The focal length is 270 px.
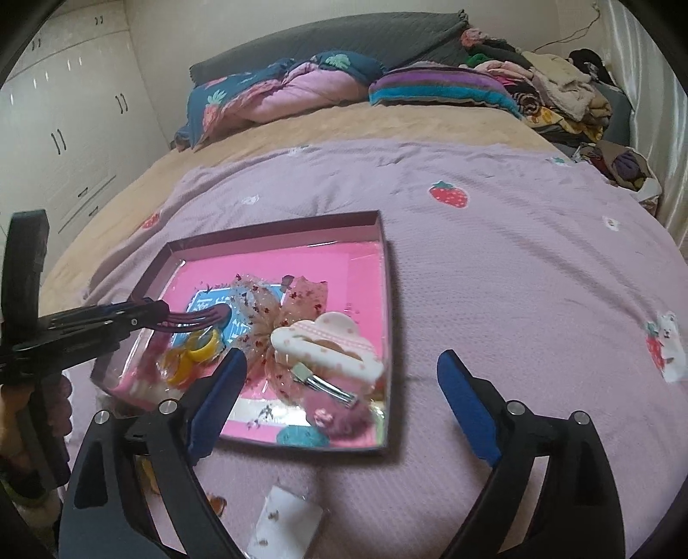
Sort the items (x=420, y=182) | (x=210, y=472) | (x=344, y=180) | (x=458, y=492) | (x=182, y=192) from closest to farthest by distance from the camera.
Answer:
(x=458, y=492) < (x=210, y=472) < (x=420, y=182) < (x=344, y=180) < (x=182, y=192)

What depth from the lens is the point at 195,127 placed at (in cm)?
100.6

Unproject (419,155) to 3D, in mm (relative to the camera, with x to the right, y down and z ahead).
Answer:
(142, -234, 434)

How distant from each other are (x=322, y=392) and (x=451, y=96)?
109.0cm

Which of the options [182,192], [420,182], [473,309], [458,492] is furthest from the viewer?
[182,192]

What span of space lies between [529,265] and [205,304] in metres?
0.35

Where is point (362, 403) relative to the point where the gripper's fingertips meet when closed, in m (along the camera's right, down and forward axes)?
(0.011, 0.036, 0.017)

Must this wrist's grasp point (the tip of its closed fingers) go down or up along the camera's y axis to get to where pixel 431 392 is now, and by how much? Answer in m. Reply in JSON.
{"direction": "down", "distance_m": 0.041}

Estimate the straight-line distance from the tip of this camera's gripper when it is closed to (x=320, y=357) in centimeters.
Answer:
3.8

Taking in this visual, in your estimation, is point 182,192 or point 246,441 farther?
point 182,192

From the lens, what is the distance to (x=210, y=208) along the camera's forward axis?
425 mm

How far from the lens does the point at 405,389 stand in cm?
17.4

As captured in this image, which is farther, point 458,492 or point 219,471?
point 219,471

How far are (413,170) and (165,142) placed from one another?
9.627 feet

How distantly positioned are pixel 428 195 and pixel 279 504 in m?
0.37

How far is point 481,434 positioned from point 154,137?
312.4cm

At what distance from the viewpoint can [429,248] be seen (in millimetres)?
263

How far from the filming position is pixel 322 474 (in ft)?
0.46

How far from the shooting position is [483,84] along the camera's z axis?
714 mm

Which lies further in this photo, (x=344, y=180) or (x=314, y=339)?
(x=344, y=180)

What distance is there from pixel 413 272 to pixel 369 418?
140 millimetres

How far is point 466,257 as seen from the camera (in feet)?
0.80

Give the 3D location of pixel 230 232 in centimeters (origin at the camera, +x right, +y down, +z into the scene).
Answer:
(-13.9, -6.3, 30.6)

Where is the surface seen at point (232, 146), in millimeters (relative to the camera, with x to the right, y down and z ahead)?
(-411, -512, 841)

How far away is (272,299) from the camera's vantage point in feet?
0.68

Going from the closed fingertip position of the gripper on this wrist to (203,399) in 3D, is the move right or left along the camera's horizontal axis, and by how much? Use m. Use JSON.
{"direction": "left", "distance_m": 0.049}

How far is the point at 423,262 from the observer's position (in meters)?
0.25
